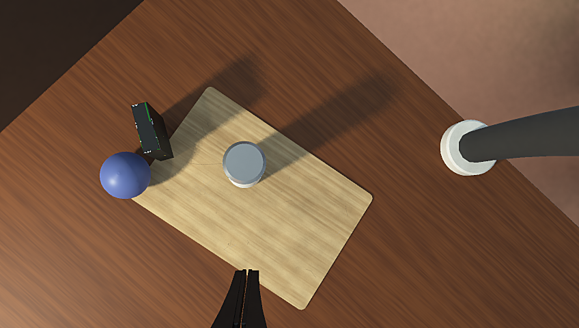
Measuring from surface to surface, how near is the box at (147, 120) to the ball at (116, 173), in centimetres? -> about 1.3 centimetres
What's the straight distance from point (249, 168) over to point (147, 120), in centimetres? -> about 14.8 centimetres
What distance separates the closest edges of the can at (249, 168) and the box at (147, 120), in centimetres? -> about 8.2 centimetres
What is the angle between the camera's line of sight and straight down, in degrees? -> about 8 degrees
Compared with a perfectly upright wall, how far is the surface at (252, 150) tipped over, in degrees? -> about 89 degrees
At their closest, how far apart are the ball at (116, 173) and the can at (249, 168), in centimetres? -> about 10.7 centimetres
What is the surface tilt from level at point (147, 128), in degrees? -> about 0 degrees
